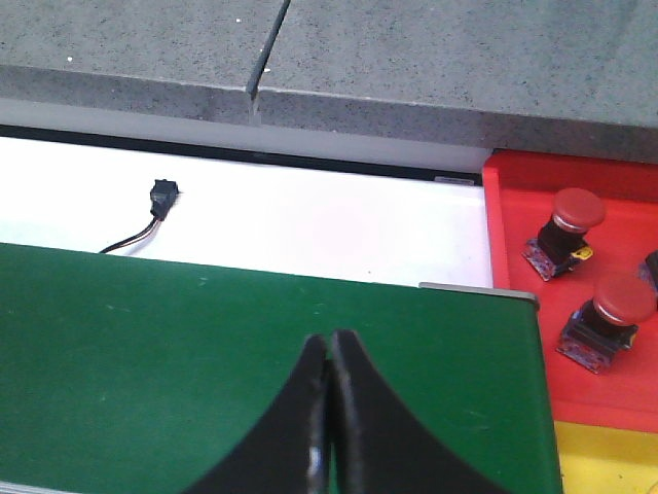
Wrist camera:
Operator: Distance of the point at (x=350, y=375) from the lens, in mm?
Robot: 91 millimeters
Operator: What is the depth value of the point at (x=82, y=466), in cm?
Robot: 26.8 centimeters
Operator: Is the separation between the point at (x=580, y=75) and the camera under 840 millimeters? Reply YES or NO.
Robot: YES
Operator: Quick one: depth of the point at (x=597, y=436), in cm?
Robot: 32.4 centimeters
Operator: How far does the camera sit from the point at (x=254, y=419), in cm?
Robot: 28.4 centimeters
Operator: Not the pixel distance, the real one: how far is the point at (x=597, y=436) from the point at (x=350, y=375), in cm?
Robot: 30.6 centimeters
